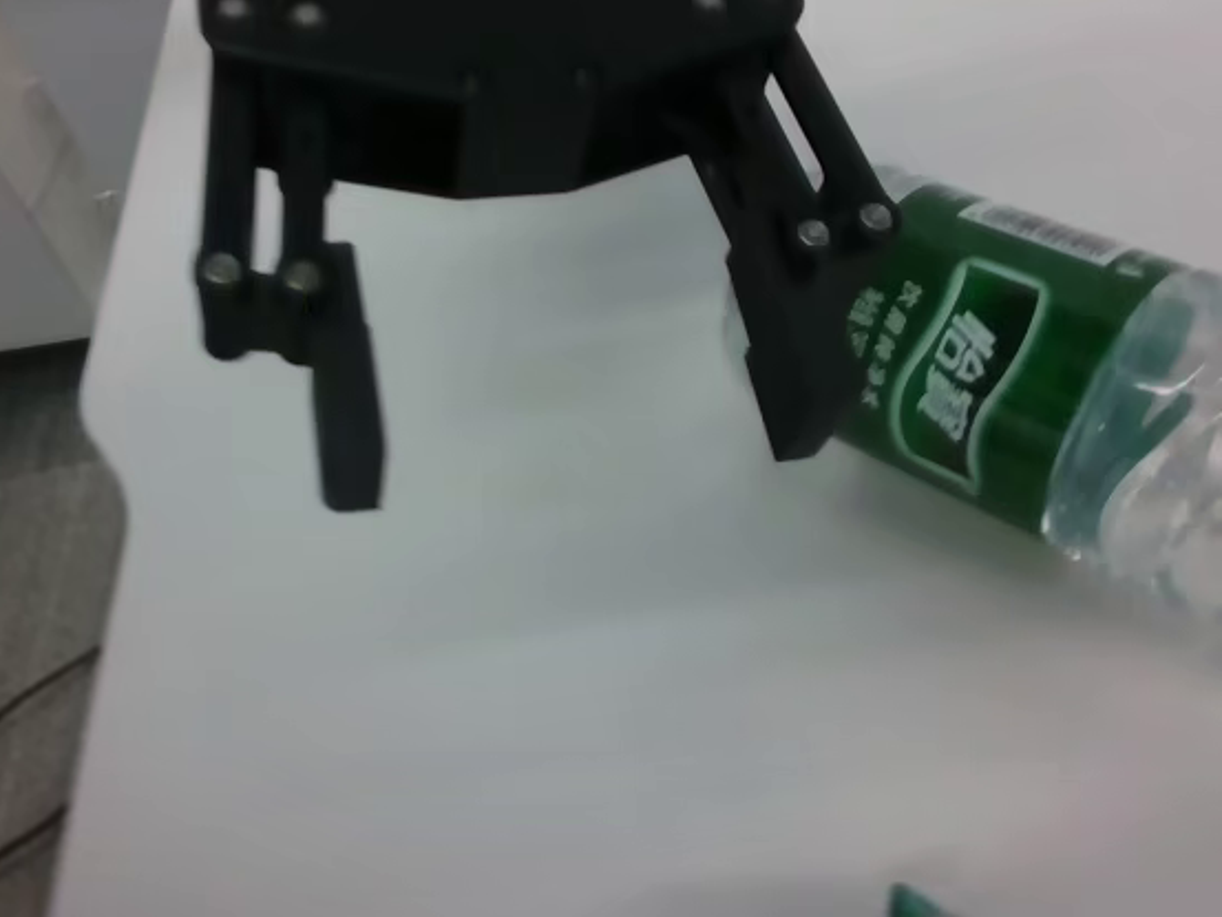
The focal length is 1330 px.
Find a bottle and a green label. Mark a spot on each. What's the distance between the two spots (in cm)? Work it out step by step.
Bottle: pixel (1041, 356), depth: about 24.6 cm
Green label: pixel (984, 332), depth: about 25.3 cm
Gap across the image: about 1.0 cm
Depth gap = 25.3 - 24.6 = 0.7 cm
Distance = sqrt(gap across the image^2 + depth gap^2) = sqrt(1.0^2 + 0.7^2) = 1.2 cm
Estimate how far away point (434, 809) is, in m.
0.281
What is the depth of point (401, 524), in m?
0.334
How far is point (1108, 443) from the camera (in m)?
0.242
